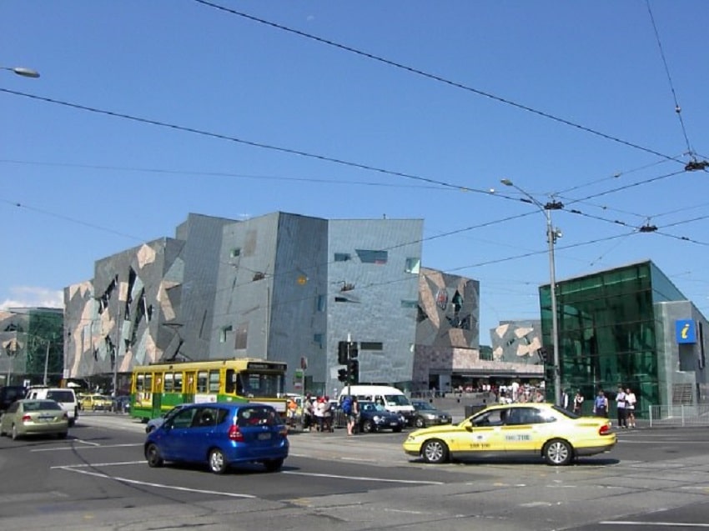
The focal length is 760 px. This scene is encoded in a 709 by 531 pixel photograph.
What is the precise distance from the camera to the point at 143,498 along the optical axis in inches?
493

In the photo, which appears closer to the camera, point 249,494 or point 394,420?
point 249,494

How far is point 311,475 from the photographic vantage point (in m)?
16.2

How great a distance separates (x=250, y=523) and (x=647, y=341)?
36.4 meters

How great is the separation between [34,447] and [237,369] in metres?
8.45

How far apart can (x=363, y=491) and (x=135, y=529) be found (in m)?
4.77

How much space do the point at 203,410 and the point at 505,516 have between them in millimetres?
8325

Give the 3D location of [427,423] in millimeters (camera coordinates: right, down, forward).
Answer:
(3574, 7760, 37281)

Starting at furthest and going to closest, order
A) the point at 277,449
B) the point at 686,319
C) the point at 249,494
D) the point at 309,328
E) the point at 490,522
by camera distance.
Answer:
the point at 309,328, the point at 686,319, the point at 277,449, the point at 249,494, the point at 490,522

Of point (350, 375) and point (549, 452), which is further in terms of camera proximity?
point (350, 375)

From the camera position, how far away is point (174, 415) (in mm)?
17453

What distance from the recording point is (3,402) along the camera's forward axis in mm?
45406

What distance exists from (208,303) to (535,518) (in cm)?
6954

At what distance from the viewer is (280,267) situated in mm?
70000

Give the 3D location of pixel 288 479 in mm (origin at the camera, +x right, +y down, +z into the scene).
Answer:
(-1339, 4329, 15375)

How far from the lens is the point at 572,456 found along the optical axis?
1725 centimetres

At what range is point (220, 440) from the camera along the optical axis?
1614cm

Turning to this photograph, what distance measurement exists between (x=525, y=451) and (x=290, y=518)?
8.72 metres

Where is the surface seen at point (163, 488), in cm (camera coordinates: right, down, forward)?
(-351, 410, 1402)

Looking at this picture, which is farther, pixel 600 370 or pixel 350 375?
pixel 600 370

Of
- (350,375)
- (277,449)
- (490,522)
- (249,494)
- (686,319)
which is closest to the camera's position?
(490,522)

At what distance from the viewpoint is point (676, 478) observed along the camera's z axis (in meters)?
14.7

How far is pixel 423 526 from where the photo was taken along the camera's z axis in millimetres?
9766
